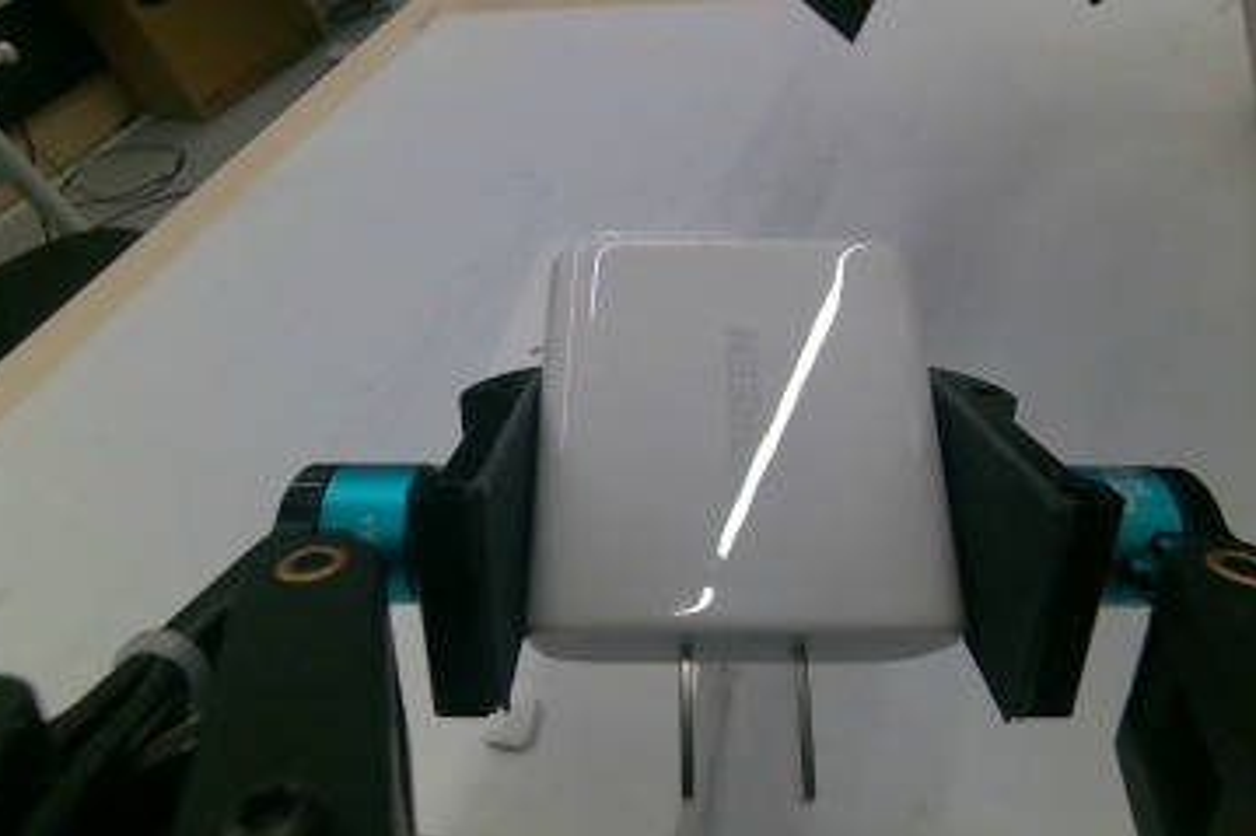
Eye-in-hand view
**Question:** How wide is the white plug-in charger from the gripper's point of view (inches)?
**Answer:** 1.9

